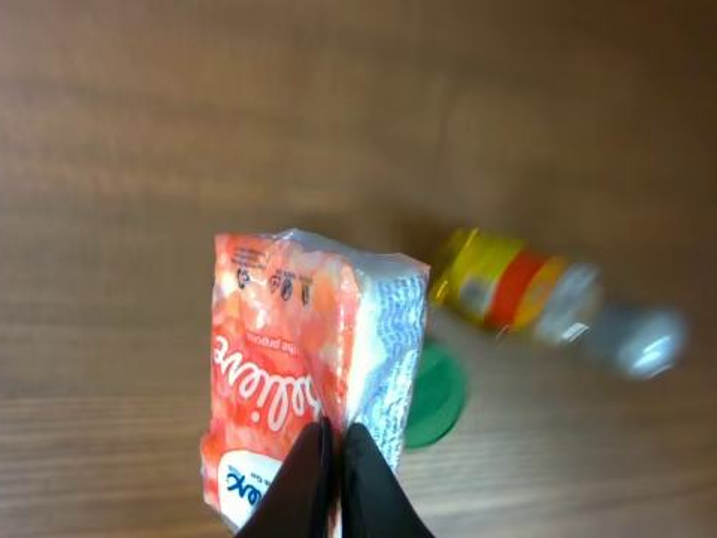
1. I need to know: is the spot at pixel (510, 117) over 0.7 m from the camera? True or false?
false
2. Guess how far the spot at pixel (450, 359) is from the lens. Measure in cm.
27.9 cm, roughly.
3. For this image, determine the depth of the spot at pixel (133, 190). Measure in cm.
Approximately 28.2 cm.
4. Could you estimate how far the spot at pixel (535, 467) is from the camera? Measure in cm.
Depth: 42.9 cm.
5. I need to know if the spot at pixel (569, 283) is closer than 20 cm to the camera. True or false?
false
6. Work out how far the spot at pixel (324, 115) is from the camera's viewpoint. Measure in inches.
12.3 in or so.
